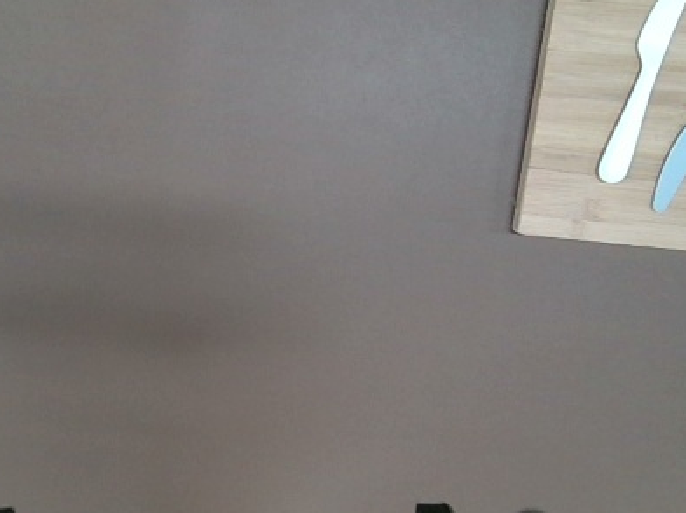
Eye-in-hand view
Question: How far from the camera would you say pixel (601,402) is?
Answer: About 63.0 cm from the camera.

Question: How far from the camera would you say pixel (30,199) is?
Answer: About 56.0 cm from the camera.

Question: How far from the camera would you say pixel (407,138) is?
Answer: About 57.6 cm from the camera.

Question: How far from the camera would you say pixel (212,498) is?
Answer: About 62.3 cm from the camera.

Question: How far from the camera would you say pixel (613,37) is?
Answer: About 55.8 cm from the camera.

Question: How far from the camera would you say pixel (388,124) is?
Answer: About 57.2 cm from the camera.

